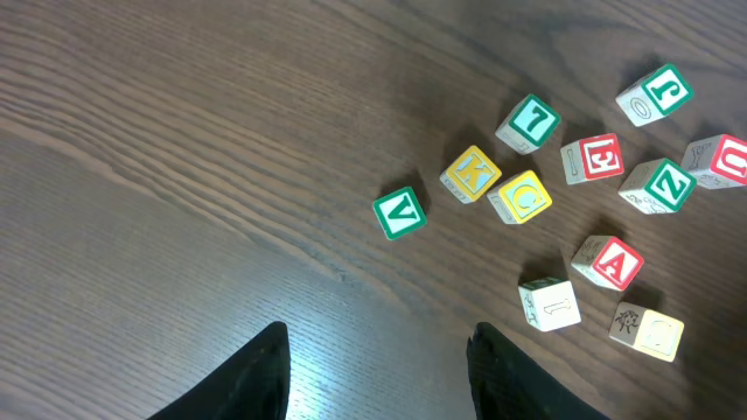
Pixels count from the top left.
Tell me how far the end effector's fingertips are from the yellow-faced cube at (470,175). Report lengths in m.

0.197 m

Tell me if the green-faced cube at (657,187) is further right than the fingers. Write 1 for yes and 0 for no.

1

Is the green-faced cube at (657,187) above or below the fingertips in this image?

above

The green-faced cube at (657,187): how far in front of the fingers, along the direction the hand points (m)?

0.181 m

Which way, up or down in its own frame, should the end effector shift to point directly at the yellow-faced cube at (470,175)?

down

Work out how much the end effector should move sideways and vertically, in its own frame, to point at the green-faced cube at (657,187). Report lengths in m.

0.204 m to the right; 0.032 m down

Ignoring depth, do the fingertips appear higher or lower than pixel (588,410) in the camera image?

higher

